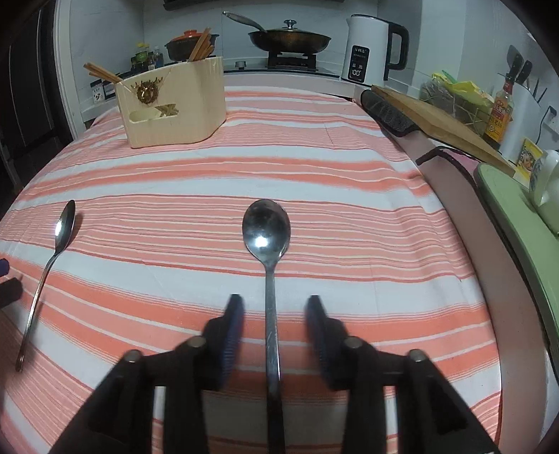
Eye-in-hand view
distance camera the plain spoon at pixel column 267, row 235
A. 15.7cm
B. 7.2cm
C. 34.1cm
A. 15.7cm
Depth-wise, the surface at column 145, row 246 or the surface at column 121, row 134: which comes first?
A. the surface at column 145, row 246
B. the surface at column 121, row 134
A. the surface at column 145, row 246
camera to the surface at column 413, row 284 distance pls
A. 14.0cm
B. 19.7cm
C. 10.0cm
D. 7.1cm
A. 14.0cm
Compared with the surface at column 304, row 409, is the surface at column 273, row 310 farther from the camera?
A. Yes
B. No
A. Yes
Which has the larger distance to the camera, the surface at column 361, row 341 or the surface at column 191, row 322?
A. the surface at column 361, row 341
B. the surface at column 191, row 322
B. the surface at column 191, row 322
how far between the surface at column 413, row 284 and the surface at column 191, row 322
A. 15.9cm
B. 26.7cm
A. 15.9cm
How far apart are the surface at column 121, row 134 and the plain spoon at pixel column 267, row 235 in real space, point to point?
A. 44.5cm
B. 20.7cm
A. 44.5cm
